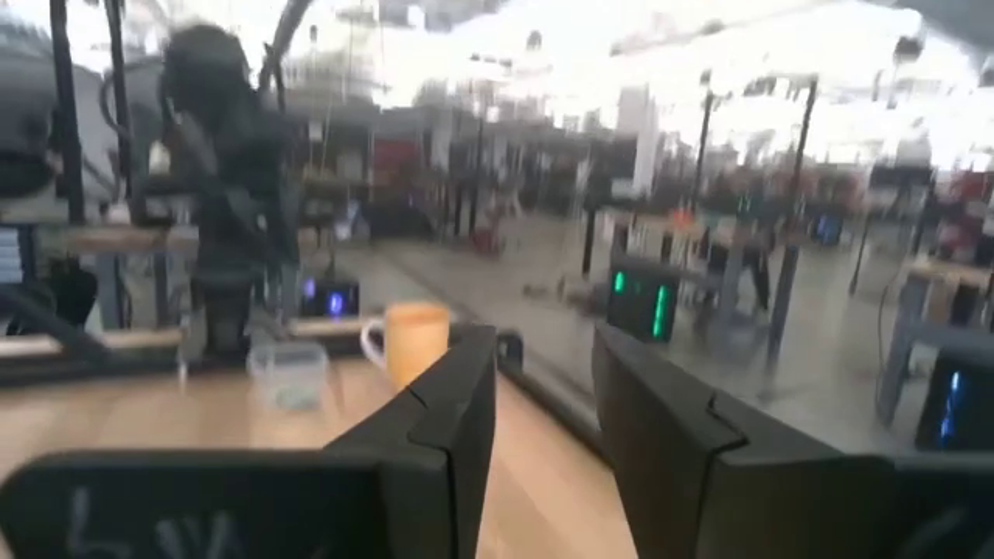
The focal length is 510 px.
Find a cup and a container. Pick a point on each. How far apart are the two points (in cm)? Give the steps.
Cup: pixel (412, 325), depth ≈ 62.8 cm
Container: pixel (288, 364), depth ≈ 60.2 cm
Difference across the image ≈ 15.2 cm
Depth difference = 62.8 − 60.2 = 2.6 cm
Straight-line distance = √(difference across the image² + depth difference²) = √(15.2² + 2.6²) = 15.4 cm
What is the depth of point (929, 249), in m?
2.747
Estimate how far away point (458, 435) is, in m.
0.064
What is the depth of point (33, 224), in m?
1.525
